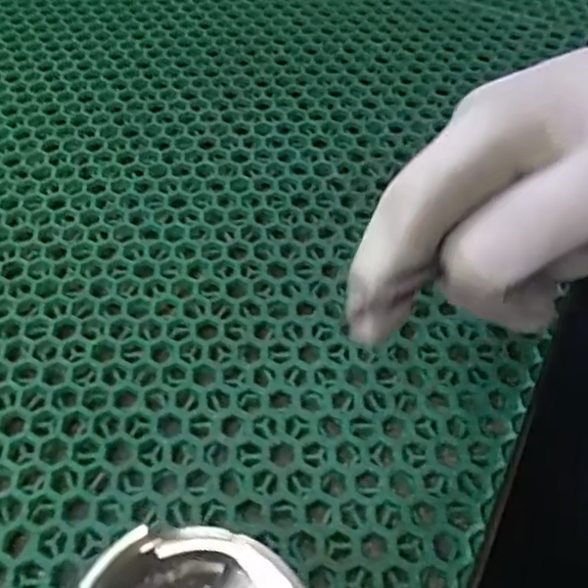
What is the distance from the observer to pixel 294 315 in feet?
0.922

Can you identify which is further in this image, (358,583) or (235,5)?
(235,5)

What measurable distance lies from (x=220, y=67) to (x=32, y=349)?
199 millimetres

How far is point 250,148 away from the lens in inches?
13.14

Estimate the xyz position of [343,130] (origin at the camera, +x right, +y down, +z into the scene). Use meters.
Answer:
(0.027, -0.087, 0.344)

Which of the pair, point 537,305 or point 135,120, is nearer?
point 537,305

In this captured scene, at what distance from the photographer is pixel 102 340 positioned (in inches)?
10.63

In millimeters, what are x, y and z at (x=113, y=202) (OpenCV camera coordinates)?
(-88, -45, 312)

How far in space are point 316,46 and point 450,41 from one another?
0.081 metres

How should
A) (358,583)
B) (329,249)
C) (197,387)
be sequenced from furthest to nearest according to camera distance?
(329,249) > (197,387) > (358,583)

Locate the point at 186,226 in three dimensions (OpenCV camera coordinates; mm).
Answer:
(-51, -32, 306)

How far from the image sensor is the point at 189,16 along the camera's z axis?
1.321 feet

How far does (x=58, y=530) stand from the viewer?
230 mm

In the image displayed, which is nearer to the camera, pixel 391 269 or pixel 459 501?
pixel 391 269

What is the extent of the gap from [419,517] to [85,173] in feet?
0.719

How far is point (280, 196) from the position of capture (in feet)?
1.041

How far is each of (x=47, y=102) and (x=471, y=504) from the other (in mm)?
293

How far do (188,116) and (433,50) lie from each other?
155 millimetres

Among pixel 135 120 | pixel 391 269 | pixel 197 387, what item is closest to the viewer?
pixel 391 269

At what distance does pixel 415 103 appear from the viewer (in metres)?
0.357

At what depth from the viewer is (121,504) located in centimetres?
23.6

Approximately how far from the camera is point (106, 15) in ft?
1.316
